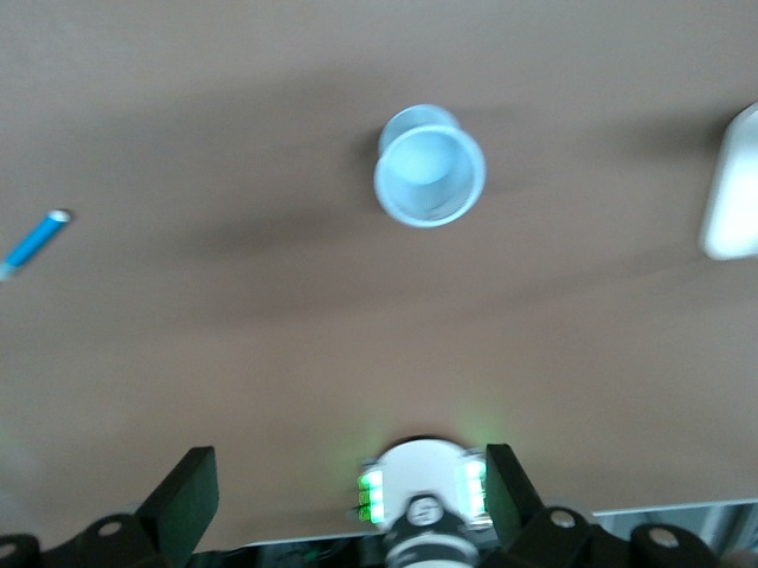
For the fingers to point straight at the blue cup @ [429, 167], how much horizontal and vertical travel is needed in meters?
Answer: right: 0.063 m, then up: 0.145 m
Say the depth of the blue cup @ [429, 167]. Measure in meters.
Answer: 0.475 m
